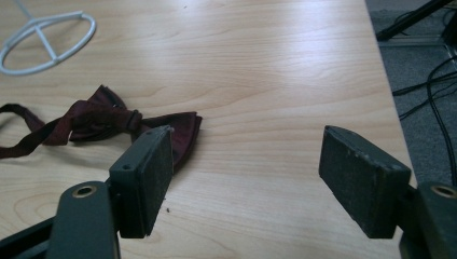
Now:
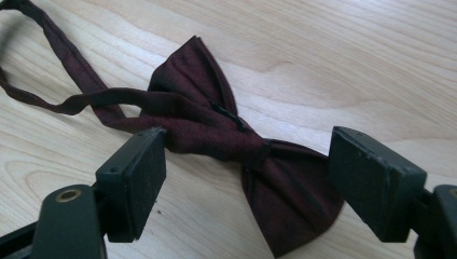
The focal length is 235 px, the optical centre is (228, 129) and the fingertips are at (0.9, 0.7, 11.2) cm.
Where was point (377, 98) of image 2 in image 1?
[218, 86]
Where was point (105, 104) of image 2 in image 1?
[47, 135]
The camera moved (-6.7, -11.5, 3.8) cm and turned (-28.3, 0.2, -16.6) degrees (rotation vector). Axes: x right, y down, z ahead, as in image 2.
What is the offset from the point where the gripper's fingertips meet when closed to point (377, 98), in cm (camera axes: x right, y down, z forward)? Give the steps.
Same point in image 1: (218, 86)
Lens distortion: small
Corrected for the turn = (218, 86) rotated by (28.3, -0.2, 16.6) degrees = (250, -59)
Disparity in y = -59 - 98 = -157 px
Pixels from centre = -59 - 129 = -188 px
Depth = (focal length * move down - pixels from centre * move ahead) / disparity = (235 * (-11.5) - (-188) * 3.8) / (-157) = (-2702.5 - (-714.4)) / (-157) = -1988.1 / (-157) = 12.7 cm
Right of the camera = (x - centre x) * depth / focal length = (377 - 228) * 12.7 / 235 = 8.1 cm
Down from the camera = (y - centre y) * depth / focal length = (98 - 129) * 12.7 / 235 = -1.7 cm
Offset = (right, down, depth) - fingertips = (8.1, -1.7, 12.7) - (0.9, 0.7, 11.2) = (7.2, -2.4, 1.5) cm
Between the fingers? no
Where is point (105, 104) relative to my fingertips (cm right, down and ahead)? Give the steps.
Same point in image 1: (47, 135)
Lens distortion: small
Corrected for the turn = (47, 135) rotated by (28.3, -0.2, 16.6) degrees = (37, -55)
Disparity in y = -55 - 104 = -159 px
Pixels from centre = -55 - 129 = -184 px
Depth = (focal length * move down - pixels from centre * move ahead) / disparity = (235 * (-11.5) - (-184) * 3.8) / (-159) = (-2702.5 - (-699.2)) / (-159) = -2003.3 / (-159) = 12.6 cm
Right of the camera = (x - centre x) * depth / focal length = (105 - 228) * 12.6 / 235 = -6.6 cm
Down from the camera = (y - centre y) * depth / focal length = (104 - 129) * 12.6 / 235 = -1.3 cm
Offset = (right, down, depth) - fingertips = (-6.6, -1.3, 12.6) - (0.9, 0.7, 11.2) = (-7.5, -2.0, 1.4) cm
Between the fingers? no
